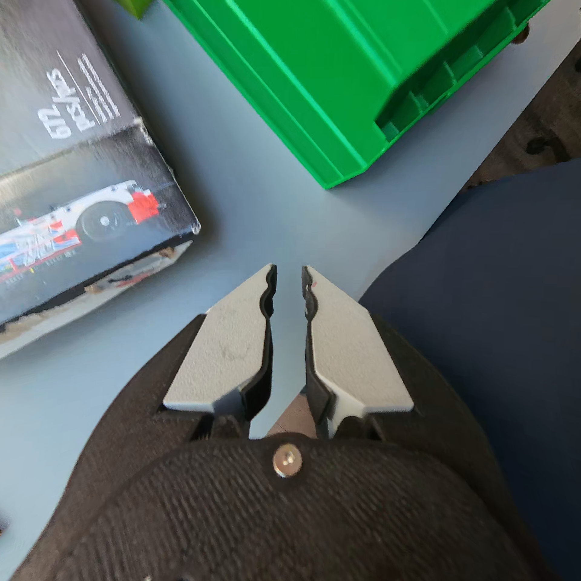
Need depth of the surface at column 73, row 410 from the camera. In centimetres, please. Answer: approximately 19.2 centimetres
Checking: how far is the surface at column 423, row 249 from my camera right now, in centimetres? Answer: approximately 21.1 centimetres
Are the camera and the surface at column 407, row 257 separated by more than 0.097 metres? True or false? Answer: true
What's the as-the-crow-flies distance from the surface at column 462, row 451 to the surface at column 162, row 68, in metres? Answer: approximately 0.300 metres
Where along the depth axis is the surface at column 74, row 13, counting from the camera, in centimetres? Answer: approximately 12.9 centimetres
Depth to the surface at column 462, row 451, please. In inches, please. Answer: approximately 2.2 inches
